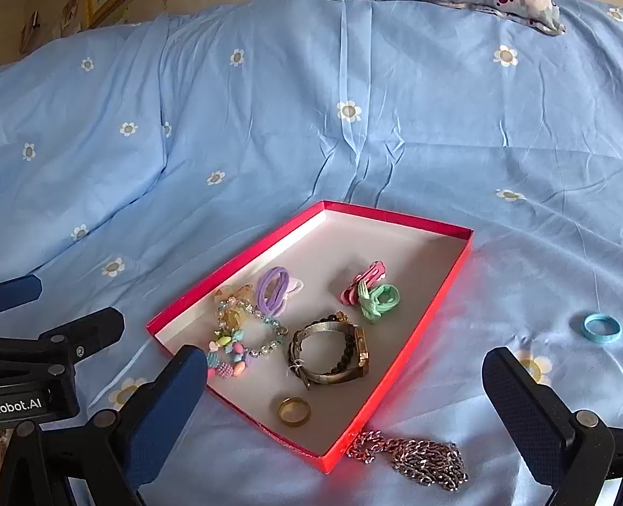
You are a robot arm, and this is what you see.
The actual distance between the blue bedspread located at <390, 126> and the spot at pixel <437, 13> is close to twenty-seven centimetres.
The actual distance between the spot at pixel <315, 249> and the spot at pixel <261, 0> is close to sixty-nine centimetres.
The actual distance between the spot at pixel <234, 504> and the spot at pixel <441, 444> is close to thirteen centimetres.
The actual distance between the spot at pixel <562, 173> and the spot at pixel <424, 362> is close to forty-one centimetres.
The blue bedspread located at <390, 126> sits fifty-six centimetres from the camera.
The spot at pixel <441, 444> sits sixteen centimetres from the camera.
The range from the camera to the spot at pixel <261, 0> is sixty-four centimetres.
